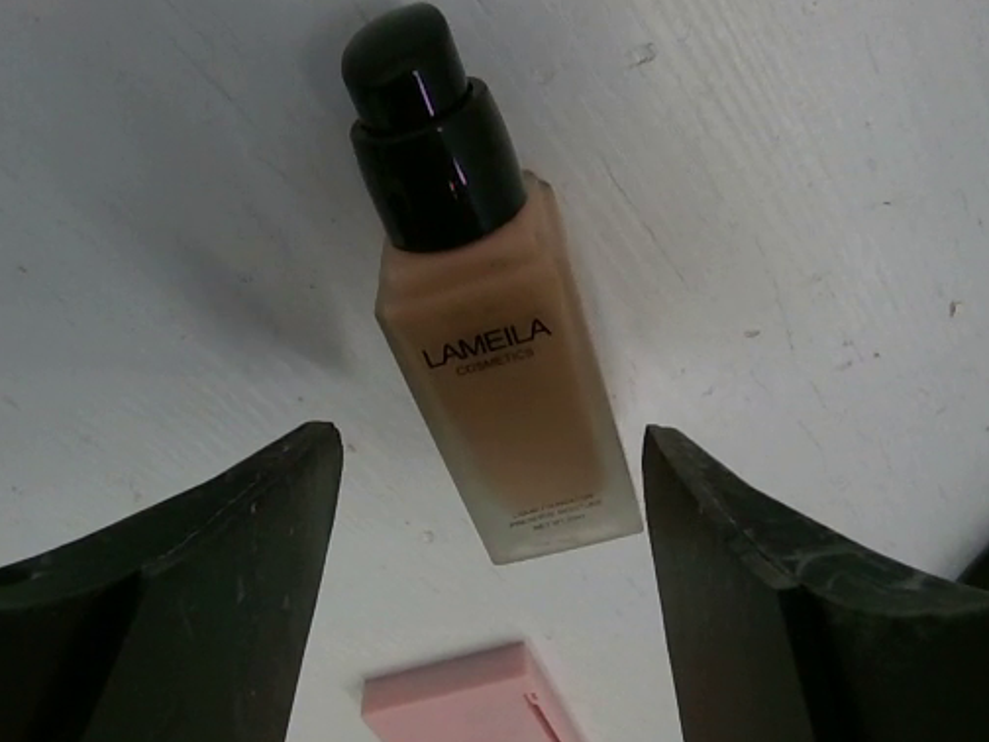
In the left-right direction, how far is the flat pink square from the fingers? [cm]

0.6 left

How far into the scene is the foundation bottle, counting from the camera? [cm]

12.5

